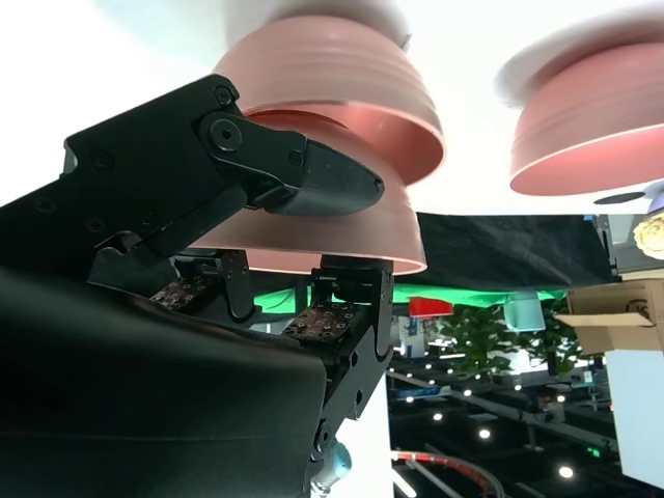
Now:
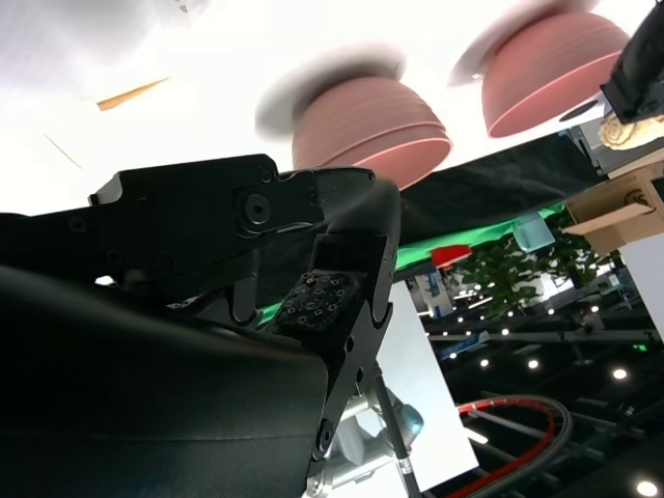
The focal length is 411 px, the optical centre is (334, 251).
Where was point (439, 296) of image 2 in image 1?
[415, 336]
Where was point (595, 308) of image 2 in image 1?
[561, 398]
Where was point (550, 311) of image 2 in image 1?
[517, 387]
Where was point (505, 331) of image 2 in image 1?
[468, 392]
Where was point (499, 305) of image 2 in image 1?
[469, 367]
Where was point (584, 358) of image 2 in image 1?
[536, 444]
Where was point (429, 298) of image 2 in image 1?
[404, 335]
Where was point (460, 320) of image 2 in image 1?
[428, 366]
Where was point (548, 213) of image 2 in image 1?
[546, 296]
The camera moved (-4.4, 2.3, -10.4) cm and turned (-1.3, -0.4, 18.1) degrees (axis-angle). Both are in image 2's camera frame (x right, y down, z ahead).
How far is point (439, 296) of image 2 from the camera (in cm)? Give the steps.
Match in image 1: (415, 336)
Lens distortion: small
Without the rotation = (415, 336) rotated by (1.3, 0.4, -18.1) degrees = (439, 297)
Disparity in y = 297 - 296 = 1 px, too small to triangulate
Depth by eye ~ 692.9 cm
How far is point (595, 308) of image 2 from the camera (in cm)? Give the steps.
Match in image 1: (561, 398)
Lens distortion: small
Without the rotation = (561, 398) rotated by (1.3, 0.4, -18.1) degrees = (596, 310)
Disparity in y = 310 - 308 = 2 px, too small to triangulate
Depth by eye ~ 513.2 cm
